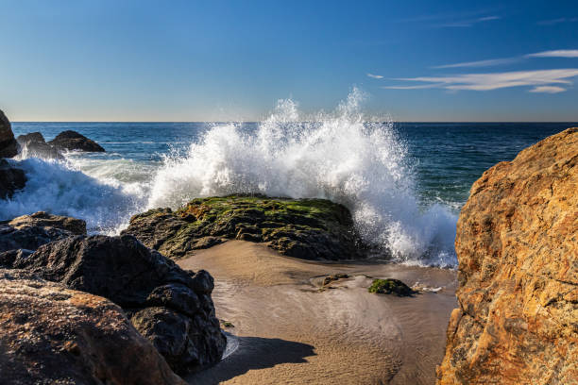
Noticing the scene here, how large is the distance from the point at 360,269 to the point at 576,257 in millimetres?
5067

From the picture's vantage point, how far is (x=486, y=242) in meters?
2.69

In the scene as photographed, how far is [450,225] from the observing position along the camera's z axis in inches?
335

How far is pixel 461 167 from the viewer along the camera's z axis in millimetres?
22500

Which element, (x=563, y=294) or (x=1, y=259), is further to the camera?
(x=1, y=259)

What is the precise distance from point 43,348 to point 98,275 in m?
1.62

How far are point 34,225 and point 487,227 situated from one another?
17.0ft

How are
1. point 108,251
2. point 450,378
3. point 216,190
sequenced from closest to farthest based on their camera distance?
point 450,378, point 108,251, point 216,190

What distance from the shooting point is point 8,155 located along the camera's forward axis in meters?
12.0

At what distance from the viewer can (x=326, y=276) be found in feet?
19.9

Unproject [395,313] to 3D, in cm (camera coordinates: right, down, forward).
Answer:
(118, 135, 463)

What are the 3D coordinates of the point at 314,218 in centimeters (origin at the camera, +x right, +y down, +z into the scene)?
(53, 53, 851)

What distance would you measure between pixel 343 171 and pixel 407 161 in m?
15.0

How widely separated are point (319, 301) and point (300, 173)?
22.3 feet

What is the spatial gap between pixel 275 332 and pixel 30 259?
2.17 m

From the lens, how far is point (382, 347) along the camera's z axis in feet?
12.5

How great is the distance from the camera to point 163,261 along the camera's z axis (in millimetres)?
3396

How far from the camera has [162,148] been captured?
125ft

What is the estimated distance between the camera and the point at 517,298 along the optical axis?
2105 millimetres

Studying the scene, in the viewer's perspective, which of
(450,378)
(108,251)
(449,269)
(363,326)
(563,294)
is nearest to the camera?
(563,294)

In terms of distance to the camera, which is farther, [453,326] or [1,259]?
[1,259]

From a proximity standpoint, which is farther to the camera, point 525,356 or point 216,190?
point 216,190

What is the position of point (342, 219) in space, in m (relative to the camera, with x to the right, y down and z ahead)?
(1.19, 0.60, 9.30)
